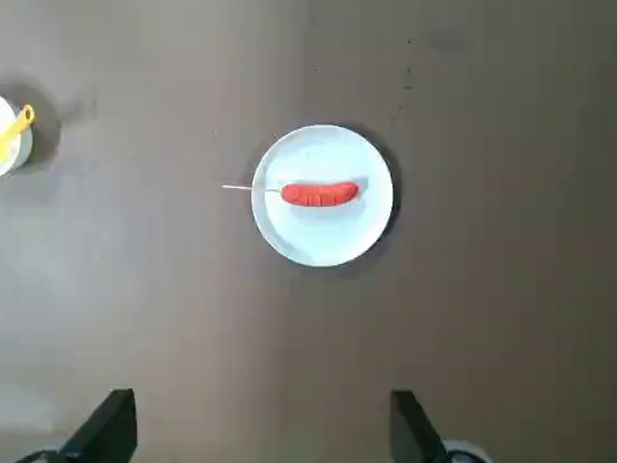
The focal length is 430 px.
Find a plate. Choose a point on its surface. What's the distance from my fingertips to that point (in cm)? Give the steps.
Where the fingertips would meet: at (265, 394), depth ≈ 15.6 cm
Plate: at (318, 153), depth ≈ 56.4 cm
Ahead = object depth - fingertip depth = 56.4 - 15.6 = 40.8 cm
Right of the fingertips ≈ 4.7 cm
Down from the fingertips ≈ -17.3 cm
Total distance = sqrt(ahead^2 + right^2 + down^2) = sqrt(40.8^2 + 4.7^2 + (-17.3)^2) = 44.6 cm
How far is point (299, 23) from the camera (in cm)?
53.9
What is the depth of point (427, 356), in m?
0.612
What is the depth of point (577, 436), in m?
0.624
